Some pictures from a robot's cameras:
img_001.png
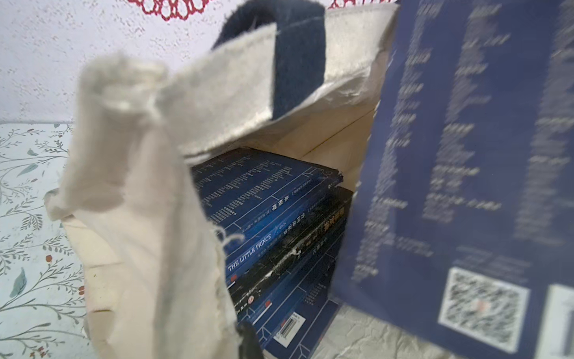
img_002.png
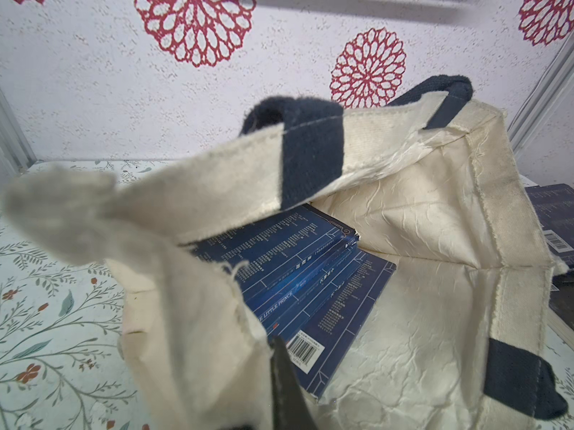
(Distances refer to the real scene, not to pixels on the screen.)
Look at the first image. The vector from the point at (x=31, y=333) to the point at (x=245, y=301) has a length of eight inches.
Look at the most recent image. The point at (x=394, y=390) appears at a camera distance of eight inches.
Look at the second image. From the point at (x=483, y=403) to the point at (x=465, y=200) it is six inches.
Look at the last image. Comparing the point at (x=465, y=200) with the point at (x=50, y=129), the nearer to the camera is the point at (x=465, y=200).
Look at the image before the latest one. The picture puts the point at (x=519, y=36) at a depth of five inches.
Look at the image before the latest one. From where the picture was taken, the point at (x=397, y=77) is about five inches away.
